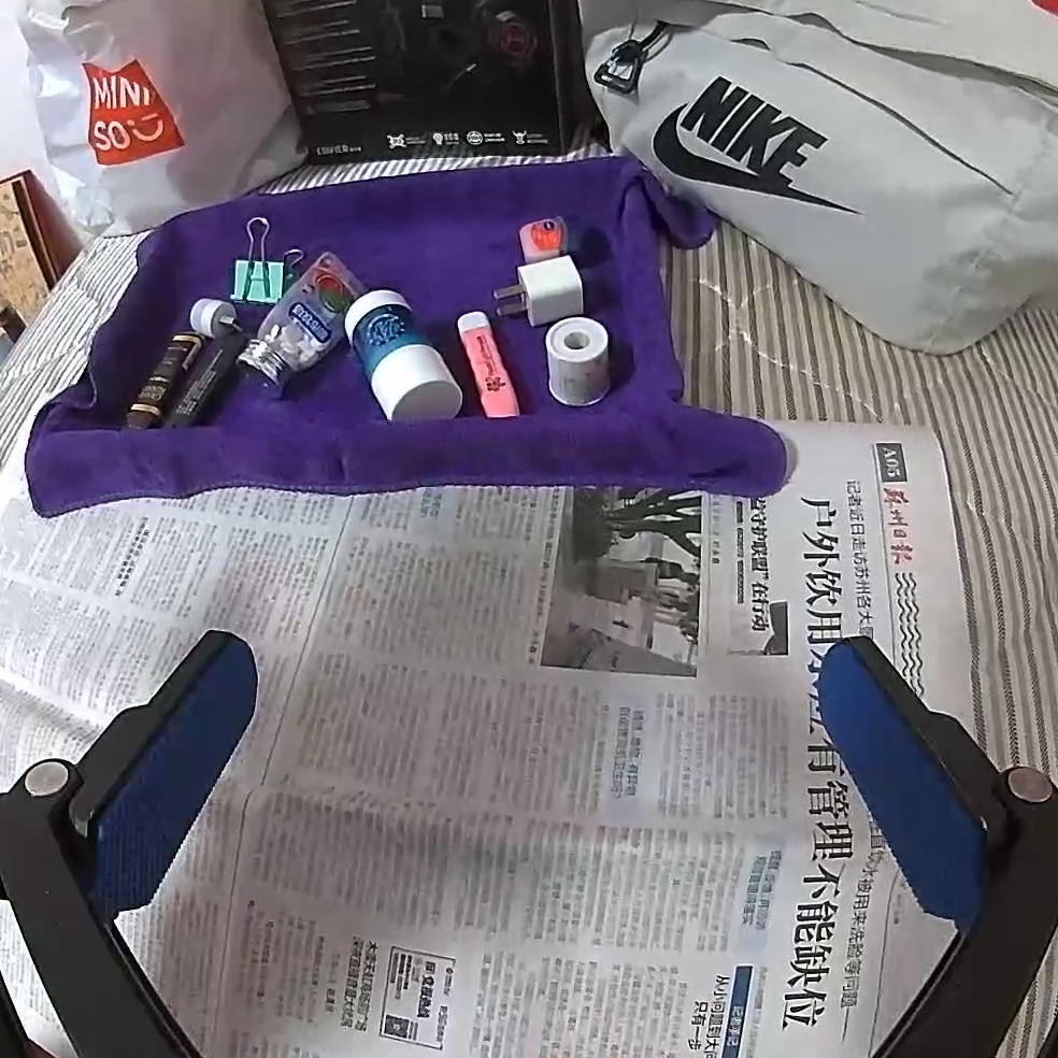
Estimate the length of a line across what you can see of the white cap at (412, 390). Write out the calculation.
True size: about 3.4 cm
Opposite edges: (382, 410), (448, 369)
Size in pixels = sqrt((448 - 382)^2 + (410 - 369)^2) = 78 px
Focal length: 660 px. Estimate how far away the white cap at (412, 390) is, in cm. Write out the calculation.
Distance = focal length * true size / size in pixels = 660 * 3.4 / 78 = 28.8 cm
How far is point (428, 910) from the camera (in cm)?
18.7
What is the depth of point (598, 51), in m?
0.393
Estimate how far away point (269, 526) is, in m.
0.294
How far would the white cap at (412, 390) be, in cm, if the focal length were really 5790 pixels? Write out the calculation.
Distance = focal length * true size / size in pixels = 5790 * 3.4 / 78 = 252.4 cm
